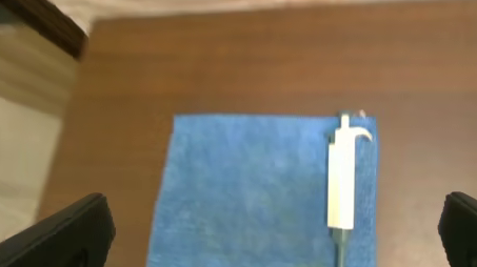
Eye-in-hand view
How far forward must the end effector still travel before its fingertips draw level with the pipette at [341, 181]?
25.9 cm from the fingertips.
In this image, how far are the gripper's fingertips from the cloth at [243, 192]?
Around 37.5 cm to the cloth at [243, 192].
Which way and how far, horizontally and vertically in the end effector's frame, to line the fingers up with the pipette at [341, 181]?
You'd move 7.4 cm to the right and 21.6 cm down.
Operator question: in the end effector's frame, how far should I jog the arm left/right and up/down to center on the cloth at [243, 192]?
The sideways and vertical offset from the gripper's axis to the cloth at [243, 192] is 5.0 cm to the left and 25.4 cm down.
